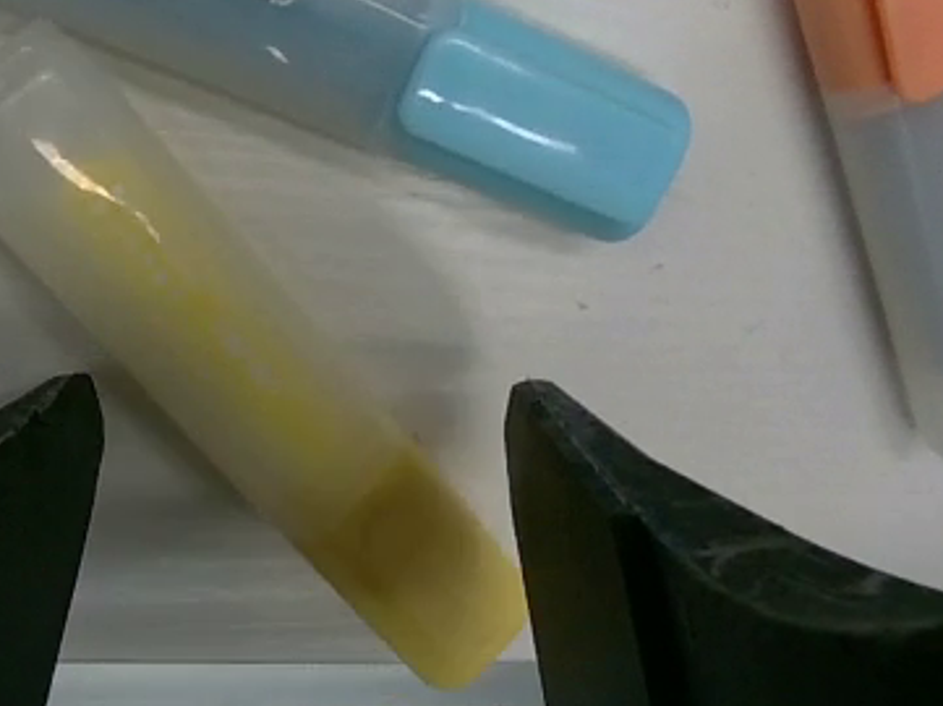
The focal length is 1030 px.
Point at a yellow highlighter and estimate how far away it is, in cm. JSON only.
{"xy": [37, 142], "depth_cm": 13.2}
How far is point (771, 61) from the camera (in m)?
0.158
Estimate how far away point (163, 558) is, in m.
0.164
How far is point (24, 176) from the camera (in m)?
0.132
